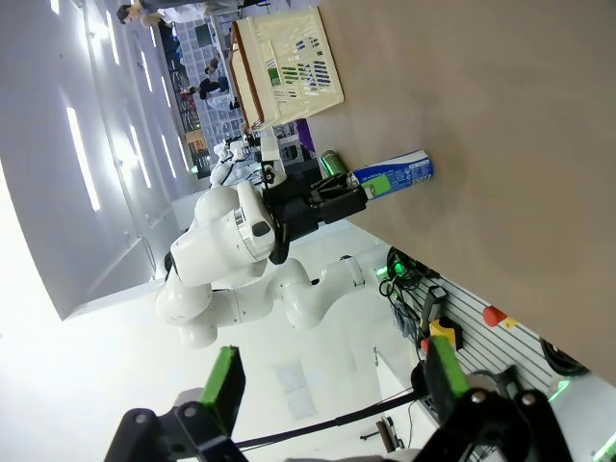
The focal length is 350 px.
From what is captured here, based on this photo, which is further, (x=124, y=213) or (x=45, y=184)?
(x=124, y=213)

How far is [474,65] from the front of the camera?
34.3 centimetres

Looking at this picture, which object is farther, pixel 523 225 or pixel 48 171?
pixel 48 171

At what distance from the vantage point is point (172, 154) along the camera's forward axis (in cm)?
652.9

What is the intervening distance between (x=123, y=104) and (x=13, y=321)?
351.0 cm

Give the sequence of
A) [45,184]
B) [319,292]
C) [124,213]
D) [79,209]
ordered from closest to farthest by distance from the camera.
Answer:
[319,292]
[45,184]
[79,209]
[124,213]

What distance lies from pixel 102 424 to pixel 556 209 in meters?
2.780

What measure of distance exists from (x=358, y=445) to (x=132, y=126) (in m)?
4.807

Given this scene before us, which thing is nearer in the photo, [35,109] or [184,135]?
[35,109]

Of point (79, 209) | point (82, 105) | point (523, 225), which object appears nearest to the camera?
point (523, 225)

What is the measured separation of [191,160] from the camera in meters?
7.205

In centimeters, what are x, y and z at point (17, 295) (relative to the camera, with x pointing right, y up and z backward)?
(-187.5, -36.4, -166.2)

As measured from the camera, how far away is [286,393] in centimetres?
224.1

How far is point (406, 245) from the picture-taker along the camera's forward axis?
712 mm

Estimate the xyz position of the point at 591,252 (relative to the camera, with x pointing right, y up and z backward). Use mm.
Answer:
(286, -14, -265)

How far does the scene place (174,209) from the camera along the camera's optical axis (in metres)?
5.584

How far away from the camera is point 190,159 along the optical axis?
23.614 feet

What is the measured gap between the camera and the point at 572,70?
0.717 feet

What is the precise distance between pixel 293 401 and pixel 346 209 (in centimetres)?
217.8

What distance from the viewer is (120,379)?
188.5cm

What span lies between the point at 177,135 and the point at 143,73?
1.759 meters

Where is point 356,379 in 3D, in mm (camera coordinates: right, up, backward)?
(354, -1013, -2335)

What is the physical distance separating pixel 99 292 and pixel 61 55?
7.628 ft
